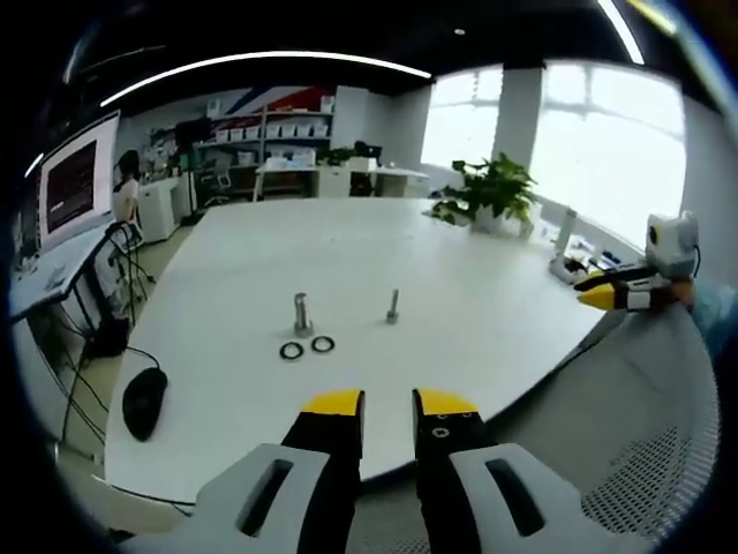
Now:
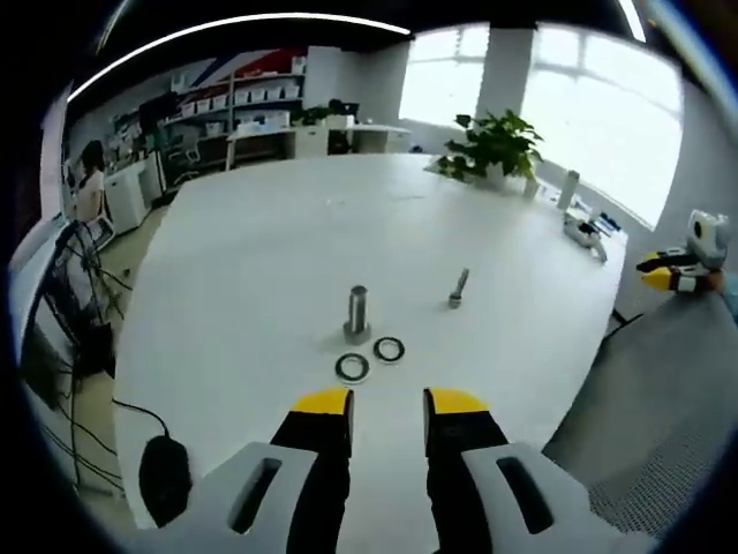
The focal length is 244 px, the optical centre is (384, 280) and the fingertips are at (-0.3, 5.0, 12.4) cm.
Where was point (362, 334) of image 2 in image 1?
[305, 330]
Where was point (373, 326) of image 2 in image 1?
[315, 327]
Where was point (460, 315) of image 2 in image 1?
[398, 329]
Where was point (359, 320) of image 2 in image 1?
[302, 319]
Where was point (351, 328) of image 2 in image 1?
[298, 326]
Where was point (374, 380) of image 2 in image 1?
[305, 362]
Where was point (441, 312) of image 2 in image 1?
[380, 324]
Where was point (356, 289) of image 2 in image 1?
[299, 295]
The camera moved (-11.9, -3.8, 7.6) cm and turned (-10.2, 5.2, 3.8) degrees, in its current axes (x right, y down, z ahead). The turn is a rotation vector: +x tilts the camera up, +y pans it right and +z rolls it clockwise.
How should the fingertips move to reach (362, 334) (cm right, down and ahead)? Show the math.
Same point in image 1: (305, 330)
Lens distortion: small
Corrected for the turn = (305, 330) rotated by (10.2, -5.2, -3.8) degrees = (284, 293)
Parallax in x = 284 - 362 = -78 px
Pixels from centre = 284 - 384 = -100 px
Depth = (focal length · move right - pixels from centre · move ahead) / parallax = (244 · (-11.9) - (-100) · 7.6) / (-78) = (-2903.6 - (-760)) / (-78) = -2143.6 / (-78) = 27.5 cm
Right of the camera = (x - centre x) · depth / focal length = (362 - 384) · 27.5 / 244 = -2.5 cm
Down from the camera = (y - centre y) · depth / focal length = (334 - 280) · 27.5 / 244 = 6.1 cm
From the fingertips = (right, down, depth) - fingertips = (-2.5, 6.1, 27.5) - (-0.3, 5.0, 12.4) = (-2.2, 1.1, 15.1) cm
If I closed now, would that point be between the fingertips? no
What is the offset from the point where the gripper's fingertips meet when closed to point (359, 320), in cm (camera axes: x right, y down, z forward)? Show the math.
Same point in image 1: (302, 319)
Lens distortion: small
Corrected for the turn = (302, 319) rotated by (10.2, -5.2, -3.8) degrees = (279, 282)
Parallax in x = 279 - 359 = -80 px
Pixels from centre = 279 - 384 = -105 px
Depth = (focal length · move right - pixels from centre · move ahead) / parallax = (244 · (-11.9) - (-105) · 7.6) / (-80) = (-2903.6 - (-798)) / (-80) = -2105.6 / (-80) = 26.3 cm
Right of the camera = (x - centre x) · depth / focal length = (359 - 384) · 26.3 / 244 = -2.7 cm
Down from the camera = (y - centre y) · depth / focal length = (320 - 280) · 26.3 / 244 = 4.3 cm
From the fingertips = (right, down, depth) - fingertips = (-2.7, 4.3, 26.3) - (-0.3, 5.0, 12.4) = (-2.4, -0.7, 13.9) cm
If I closed now, would that point be between the fingertips? no
